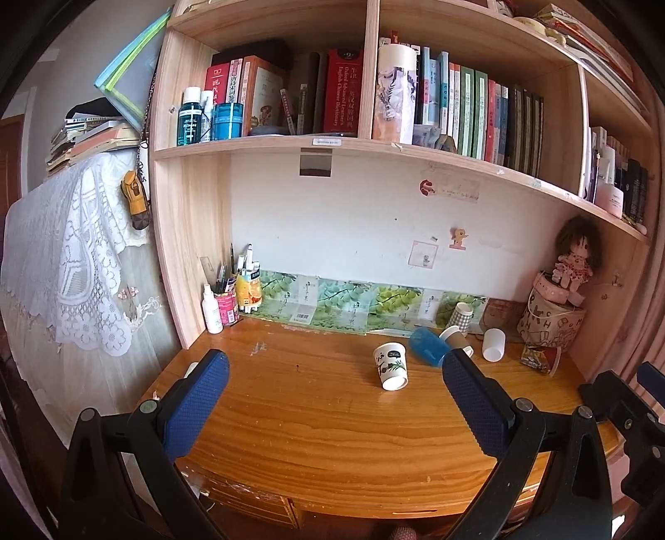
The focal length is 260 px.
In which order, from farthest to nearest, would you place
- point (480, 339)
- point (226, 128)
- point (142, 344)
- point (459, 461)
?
point (480, 339) → point (142, 344) → point (226, 128) → point (459, 461)

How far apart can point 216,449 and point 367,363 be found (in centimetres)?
37.6

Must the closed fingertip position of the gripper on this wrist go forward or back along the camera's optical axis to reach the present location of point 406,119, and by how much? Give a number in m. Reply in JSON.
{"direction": "forward", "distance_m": 0.177}

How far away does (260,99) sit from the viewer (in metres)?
0.452

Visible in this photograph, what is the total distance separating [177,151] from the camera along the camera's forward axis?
341 millimetres

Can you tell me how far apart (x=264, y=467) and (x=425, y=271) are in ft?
1.988

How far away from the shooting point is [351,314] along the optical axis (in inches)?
29.27

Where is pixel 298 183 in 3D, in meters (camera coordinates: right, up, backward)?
(-0.090, 0.245, -0.630)

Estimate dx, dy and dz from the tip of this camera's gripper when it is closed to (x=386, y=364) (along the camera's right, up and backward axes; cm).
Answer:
(10.9, -14.1, -36.2)

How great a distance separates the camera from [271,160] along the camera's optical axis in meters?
0.613

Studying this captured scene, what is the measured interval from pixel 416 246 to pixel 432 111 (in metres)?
0.360

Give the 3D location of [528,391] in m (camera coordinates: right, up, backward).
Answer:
(0.485, -0.284, -0.451)

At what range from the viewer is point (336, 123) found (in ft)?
1.364

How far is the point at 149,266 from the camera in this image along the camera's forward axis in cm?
47.6

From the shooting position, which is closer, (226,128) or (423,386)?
(226,128)

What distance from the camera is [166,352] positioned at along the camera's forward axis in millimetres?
559

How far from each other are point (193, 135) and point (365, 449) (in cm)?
66.5

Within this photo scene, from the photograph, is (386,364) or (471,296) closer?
(386,364)

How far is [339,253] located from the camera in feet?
2.277

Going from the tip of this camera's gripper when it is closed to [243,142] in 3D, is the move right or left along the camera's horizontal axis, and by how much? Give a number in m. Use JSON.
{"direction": "left", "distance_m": 0.134}

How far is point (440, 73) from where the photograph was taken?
0.332 meters

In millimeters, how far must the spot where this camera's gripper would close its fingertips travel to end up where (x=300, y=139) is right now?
295

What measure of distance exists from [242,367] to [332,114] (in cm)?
55.4

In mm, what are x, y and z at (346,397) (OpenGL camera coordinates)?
(25, -238, -469)

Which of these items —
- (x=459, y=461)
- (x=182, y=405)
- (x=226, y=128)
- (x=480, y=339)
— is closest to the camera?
(x=182, y=405)

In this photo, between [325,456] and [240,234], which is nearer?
[325,456]

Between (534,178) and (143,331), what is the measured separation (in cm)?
83.0
